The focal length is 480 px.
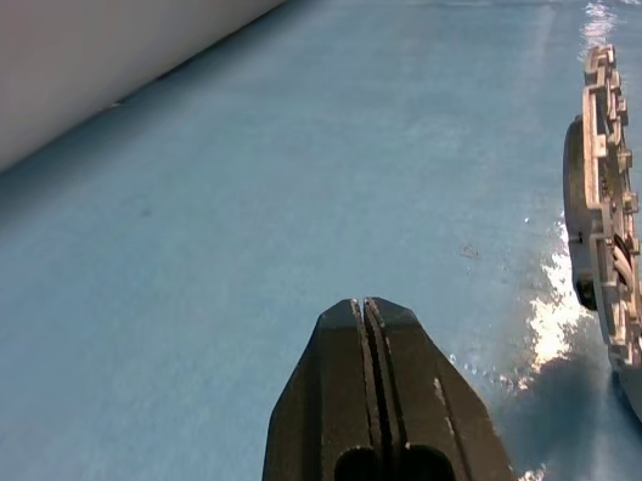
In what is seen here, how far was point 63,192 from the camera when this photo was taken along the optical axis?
0.335 meters

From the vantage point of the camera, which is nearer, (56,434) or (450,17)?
(56,434)

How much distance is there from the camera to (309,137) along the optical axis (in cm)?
36.5

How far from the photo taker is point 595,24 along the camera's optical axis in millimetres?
460

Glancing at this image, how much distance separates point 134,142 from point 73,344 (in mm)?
201

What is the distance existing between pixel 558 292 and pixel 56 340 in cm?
24.5

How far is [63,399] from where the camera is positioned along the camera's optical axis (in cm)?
20.9

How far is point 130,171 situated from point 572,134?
0.977 ft

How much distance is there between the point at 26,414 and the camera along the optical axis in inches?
8.03

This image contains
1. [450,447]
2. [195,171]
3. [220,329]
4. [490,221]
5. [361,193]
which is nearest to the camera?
[450,447]

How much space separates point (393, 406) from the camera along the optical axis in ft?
0.224

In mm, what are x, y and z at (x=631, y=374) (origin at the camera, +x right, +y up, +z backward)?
(112, -49, -172)

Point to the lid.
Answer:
[606, 187]

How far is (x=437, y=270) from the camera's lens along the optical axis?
0.245m

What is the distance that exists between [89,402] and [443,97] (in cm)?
32.8

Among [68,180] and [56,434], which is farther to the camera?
[68,180]

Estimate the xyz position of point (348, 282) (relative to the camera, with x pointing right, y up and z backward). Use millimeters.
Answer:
(14, -22, -249)

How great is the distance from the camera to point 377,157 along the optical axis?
1.098 feet
